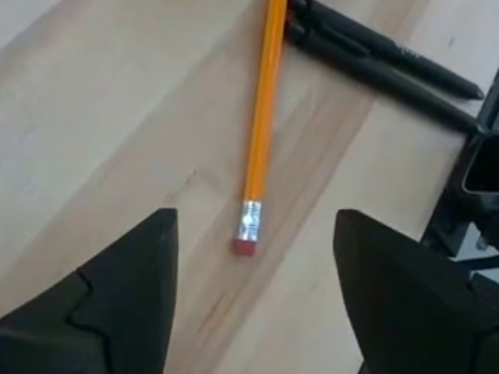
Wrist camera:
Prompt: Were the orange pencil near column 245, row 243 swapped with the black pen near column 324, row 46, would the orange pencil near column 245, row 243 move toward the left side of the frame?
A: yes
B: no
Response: B: no

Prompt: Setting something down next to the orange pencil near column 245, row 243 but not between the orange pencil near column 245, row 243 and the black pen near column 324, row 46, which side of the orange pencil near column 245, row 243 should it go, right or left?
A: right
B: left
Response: B: left

